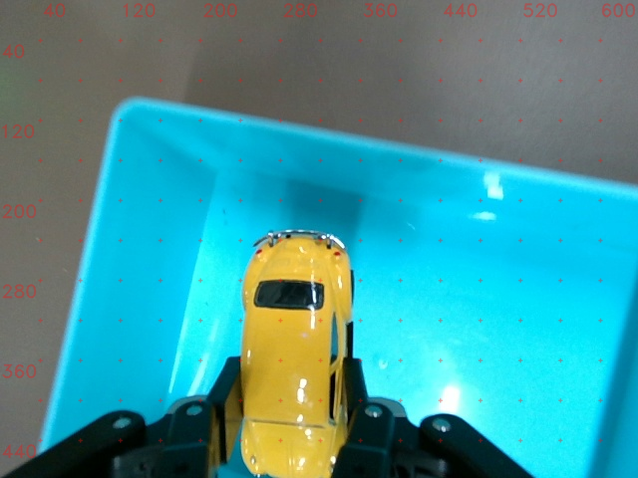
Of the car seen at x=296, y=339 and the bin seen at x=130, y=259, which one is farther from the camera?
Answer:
The bin.
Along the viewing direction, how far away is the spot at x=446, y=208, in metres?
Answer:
Approximately 0.256 metres.
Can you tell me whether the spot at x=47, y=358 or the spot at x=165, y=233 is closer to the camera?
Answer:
The spot at x=165, y=233.
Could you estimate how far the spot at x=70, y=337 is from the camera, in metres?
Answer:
Approximately 0.200 metres.
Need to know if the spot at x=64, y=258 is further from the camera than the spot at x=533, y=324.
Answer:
Yep.
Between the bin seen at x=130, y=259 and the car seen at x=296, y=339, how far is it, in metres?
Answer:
Approximately 0.136 metres.
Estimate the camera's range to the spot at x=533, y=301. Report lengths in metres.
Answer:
Approximately 0.248 metres.
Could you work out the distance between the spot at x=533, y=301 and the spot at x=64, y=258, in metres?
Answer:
Approximately 0.359 metres.
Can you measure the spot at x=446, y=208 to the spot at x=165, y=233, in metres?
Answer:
Approximately 0.186 metres.
